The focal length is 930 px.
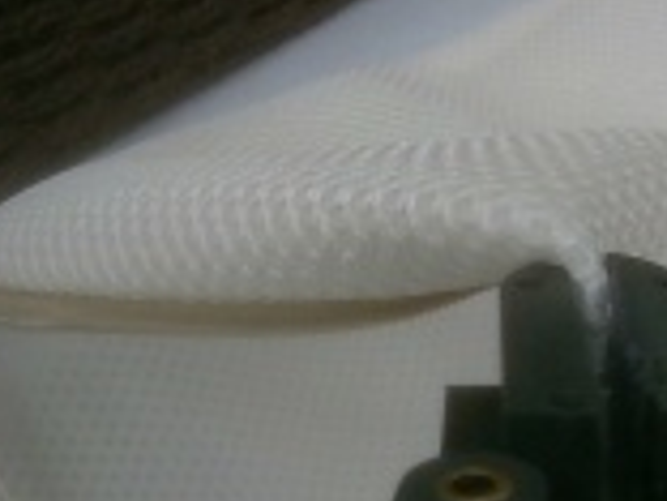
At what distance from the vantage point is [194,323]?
0.539 ft

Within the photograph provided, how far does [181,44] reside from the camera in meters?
0.31

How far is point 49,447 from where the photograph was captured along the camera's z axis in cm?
21.1

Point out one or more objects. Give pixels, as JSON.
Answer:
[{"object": "mesh bag", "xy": [305, 207]}]

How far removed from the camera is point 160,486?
0.22 m

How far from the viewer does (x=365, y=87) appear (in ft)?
0.99

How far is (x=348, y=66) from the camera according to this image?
0.33 m

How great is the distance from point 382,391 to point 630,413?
0.483 ft

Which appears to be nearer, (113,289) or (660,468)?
(660,468)

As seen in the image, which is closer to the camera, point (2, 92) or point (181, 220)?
point (181, 220)

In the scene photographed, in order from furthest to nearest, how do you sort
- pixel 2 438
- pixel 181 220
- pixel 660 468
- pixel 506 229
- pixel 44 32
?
pixel 44 32 > pixel 2 438 > pixel 181 220 > pixel 506 229 > pixel 660 468

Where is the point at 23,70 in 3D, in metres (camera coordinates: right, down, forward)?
(-0.084, -0.050, 0.280)

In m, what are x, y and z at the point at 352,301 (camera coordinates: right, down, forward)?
(0.003, 0.008, 0.145)

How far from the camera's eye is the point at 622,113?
0.971 feet

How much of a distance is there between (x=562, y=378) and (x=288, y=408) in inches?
5.90

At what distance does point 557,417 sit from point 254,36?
0.890 ft

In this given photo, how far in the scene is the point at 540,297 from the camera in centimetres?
9.7

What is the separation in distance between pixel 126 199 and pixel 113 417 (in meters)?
0.07
